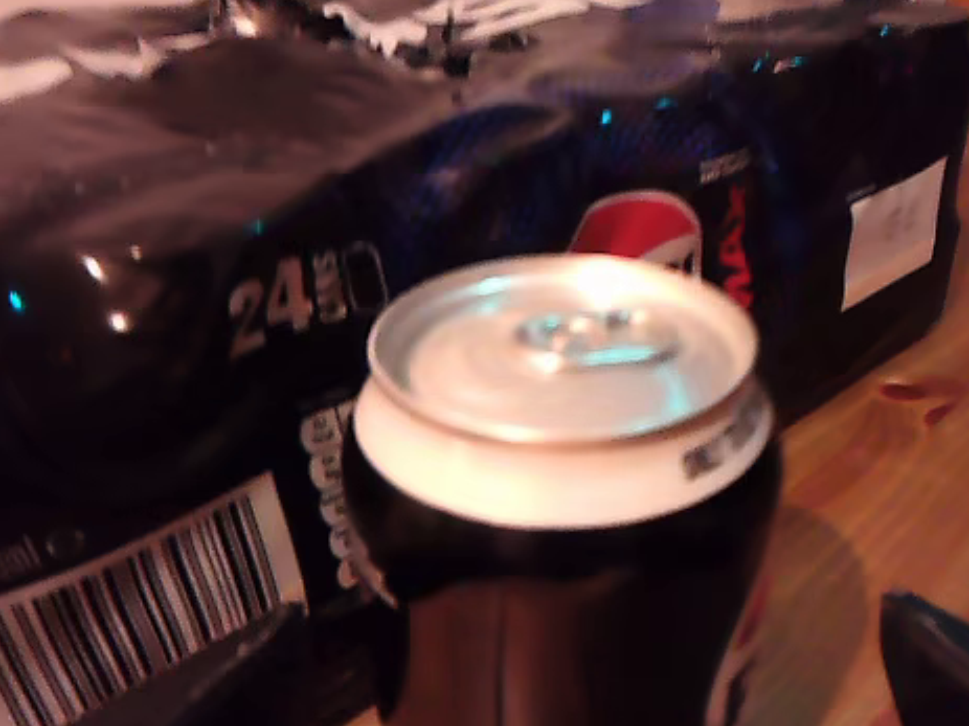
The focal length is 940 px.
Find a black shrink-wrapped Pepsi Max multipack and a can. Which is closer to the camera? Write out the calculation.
Black shrink-wrapped Pepsi Max multipack: pixel (155, 214), depth: about 16.3 cm
Can: pixel (566, 455), depth: about 11.4 cm
Compare the depths: 11.4 < 16.3
Closer to the camera: can
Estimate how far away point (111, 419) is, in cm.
15.4
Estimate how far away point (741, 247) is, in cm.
26.6
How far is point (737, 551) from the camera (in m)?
0.125
